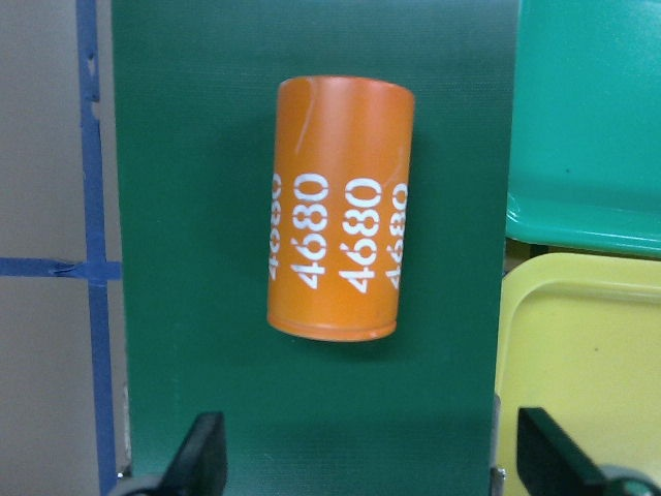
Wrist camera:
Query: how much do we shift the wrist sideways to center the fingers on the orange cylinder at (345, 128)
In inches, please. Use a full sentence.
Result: Taken left-right from the claw, the orange cylinder is located 0.3 inches left.
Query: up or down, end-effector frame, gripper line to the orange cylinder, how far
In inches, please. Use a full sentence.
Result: The gripper-frame vertical offset from the gripper line to the orange cylinder comes out to 3.7 inches up.
